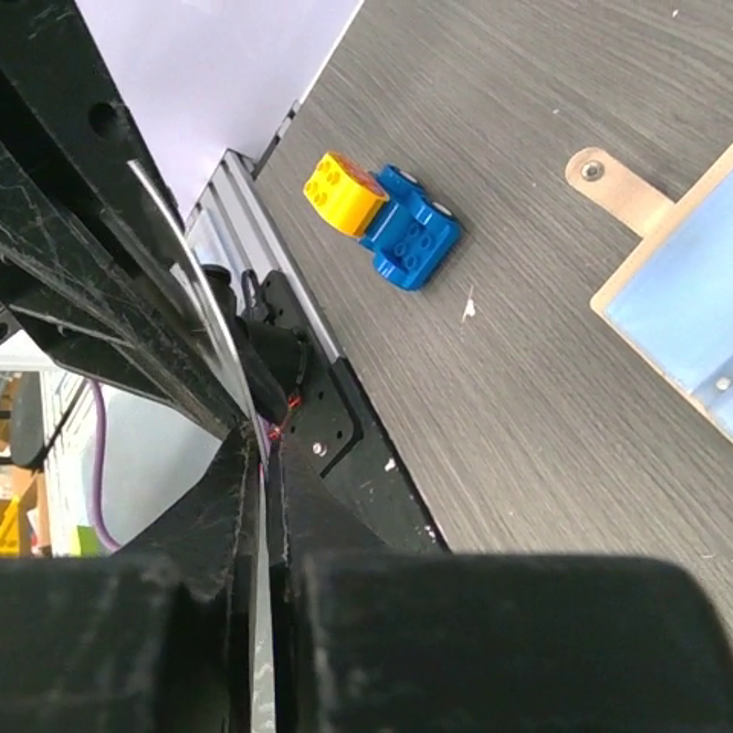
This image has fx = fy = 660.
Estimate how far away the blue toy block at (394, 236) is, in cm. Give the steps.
True span ~ 5.7 cm
Endpoints: (374, 265), (425, 194)
Span in pixels = sqrt((425 - 374)**2 + (265 - 194)**2) = 87 px
Depth = focal length * true span / span in pixels = 660 * 5.7 / 87 = 43.2 cm
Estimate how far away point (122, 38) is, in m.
0.61
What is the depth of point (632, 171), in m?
0.35
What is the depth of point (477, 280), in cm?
41.9
